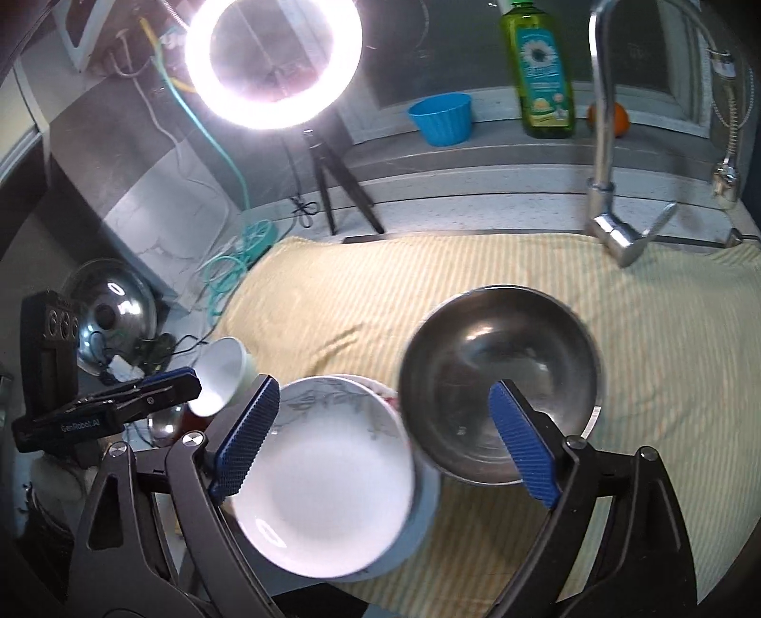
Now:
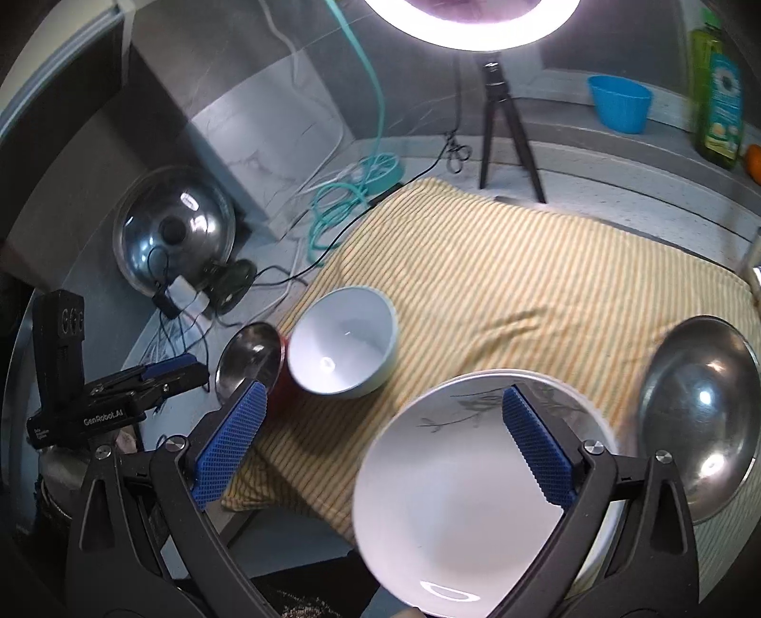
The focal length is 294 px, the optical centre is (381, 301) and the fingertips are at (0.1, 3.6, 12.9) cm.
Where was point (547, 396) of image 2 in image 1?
[341, 388]
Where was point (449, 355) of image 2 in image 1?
[294, 376]
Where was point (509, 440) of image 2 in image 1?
[324, 427]
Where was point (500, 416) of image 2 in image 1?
[318, 411]
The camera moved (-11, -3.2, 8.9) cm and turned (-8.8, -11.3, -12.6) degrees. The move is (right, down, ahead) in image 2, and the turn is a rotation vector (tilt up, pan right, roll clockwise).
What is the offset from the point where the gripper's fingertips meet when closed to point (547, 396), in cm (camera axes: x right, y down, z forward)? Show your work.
Same point in image 1: (341, 388)
Lens distortion: too large to triangulate
Depth by eye ≈ 17.1 cm
Right of the camera ≈ 11.4 cm
Down from the camera ≈ 6.5 cm
Offset = (right, down, depth) - fingertips = (11.4, 6.5, 17.1) - (0.1, 3.6, 12.9) = (11.3, 2.9, 4.2) cm
Between the fingers? no
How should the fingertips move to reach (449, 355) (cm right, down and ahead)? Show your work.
Same point in image 1: (294, 376)
Lens distortion: too large to triangulate
Depth by eye ≈ 26.5 cm
Right of the camera ≈ 6.3 cm
Down from the camera ≈ 5.0 cm
Offset = (right, down, depth) - fingertips = (6.3, 5.0, 26.5) - (0.1, 3.6, 12.9) = (6.2, 1.4, 13.6) cm
Between the fingers? no
